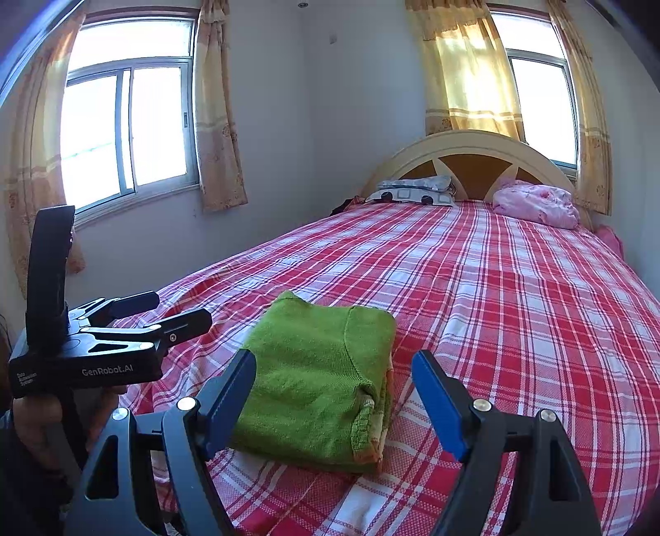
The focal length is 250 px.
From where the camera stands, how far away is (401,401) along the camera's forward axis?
248 millimetres

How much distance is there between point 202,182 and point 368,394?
1.504m

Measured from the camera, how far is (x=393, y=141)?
172.2cm

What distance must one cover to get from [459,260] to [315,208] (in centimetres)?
182.4

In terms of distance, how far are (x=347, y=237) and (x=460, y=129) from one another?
4.456ft

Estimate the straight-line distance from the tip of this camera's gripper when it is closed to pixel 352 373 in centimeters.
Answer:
13.4

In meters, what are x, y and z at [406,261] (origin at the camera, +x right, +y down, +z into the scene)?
(0.186, -0.054, 0.612)

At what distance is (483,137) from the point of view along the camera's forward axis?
1.283 m

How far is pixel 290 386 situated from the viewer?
0.785ft

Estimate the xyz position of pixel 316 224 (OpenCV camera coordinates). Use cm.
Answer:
(-7.0, -26.5, 113.6)

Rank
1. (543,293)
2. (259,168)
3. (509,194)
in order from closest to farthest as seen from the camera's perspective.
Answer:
(543,293), (509,194), (259,168)

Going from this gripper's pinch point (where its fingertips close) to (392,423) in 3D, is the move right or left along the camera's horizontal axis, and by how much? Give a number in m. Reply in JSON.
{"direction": "right", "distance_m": 0.061}

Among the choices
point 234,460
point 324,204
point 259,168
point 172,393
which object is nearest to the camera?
point 234,460

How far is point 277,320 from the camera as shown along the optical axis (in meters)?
0.352

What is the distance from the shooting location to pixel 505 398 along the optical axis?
0.700 feet

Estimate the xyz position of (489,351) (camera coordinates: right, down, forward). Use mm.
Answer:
(217, 95, 290)

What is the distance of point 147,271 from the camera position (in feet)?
3.765

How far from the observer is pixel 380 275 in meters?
0.558

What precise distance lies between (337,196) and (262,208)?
0.742 meters

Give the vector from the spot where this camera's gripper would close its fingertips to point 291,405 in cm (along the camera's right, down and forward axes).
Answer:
(-4.0, 8.2, 9.2)

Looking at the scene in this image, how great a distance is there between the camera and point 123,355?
0.081m

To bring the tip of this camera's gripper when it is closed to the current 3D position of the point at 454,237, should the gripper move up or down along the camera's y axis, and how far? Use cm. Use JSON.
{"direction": "up", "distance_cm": 19.2}

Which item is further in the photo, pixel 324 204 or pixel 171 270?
pixel 324 204

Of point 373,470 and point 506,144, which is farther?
point 506,144

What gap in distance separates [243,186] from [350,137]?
1.041 metres

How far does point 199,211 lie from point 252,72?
118.6 centimetres

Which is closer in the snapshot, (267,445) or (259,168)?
(267,445)
